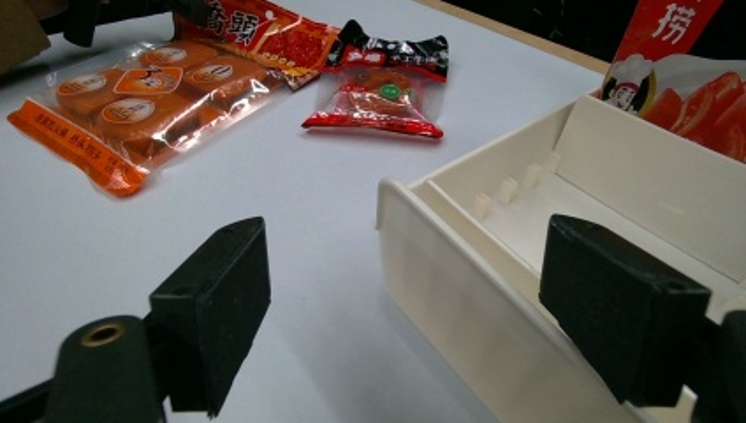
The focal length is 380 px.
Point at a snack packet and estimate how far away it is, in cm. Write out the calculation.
Position in the image: (387, 74)
Opposite edges: (328, 74), (444, 83)
Apparent size = √((444 - 328)² + (83 - 74)²) = 116 px
Real size ≈ 10.7 cm
Distance from the camera = focal length × real size / apparent size = 380 × 10.7 / 116 = 35.1 cm
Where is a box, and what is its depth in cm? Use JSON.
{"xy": [588, 164], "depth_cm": 24.5}
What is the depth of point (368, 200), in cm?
25.7
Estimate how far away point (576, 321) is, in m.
0.08
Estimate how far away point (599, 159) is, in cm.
23.8
